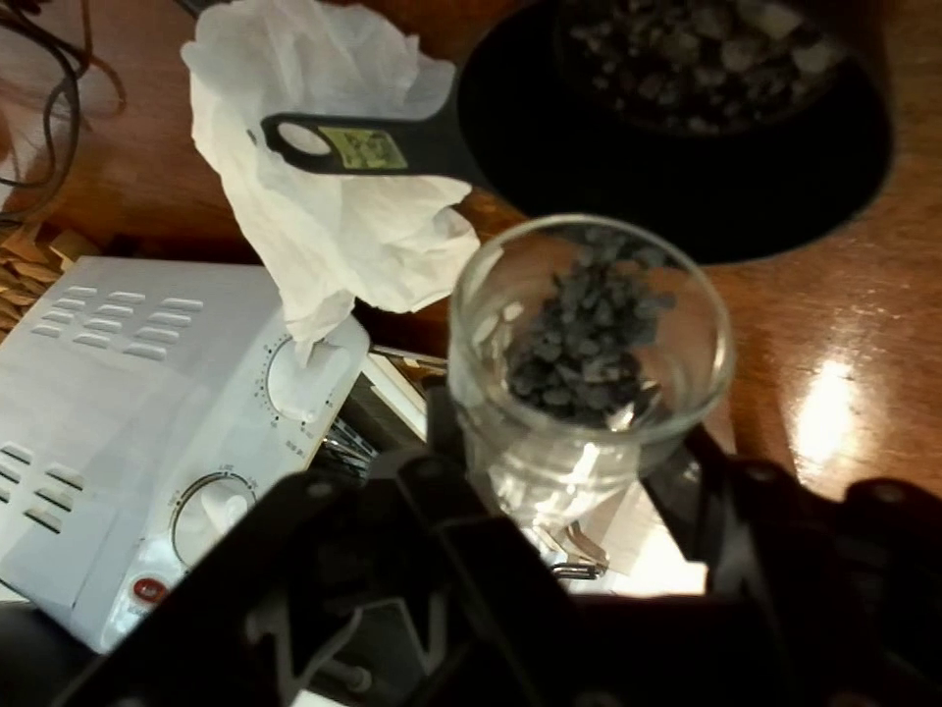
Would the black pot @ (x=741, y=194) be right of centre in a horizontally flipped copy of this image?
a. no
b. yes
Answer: a. no
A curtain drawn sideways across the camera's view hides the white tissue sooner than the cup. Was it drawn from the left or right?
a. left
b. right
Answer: a. left
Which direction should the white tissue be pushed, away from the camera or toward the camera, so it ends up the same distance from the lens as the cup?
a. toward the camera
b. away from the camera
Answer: a. toward the camera
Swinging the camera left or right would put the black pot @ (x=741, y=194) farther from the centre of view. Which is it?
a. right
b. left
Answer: b. left
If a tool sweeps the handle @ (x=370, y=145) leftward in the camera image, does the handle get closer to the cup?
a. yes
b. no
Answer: b. no
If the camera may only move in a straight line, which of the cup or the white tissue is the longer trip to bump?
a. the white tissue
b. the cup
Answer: a. the white tissue
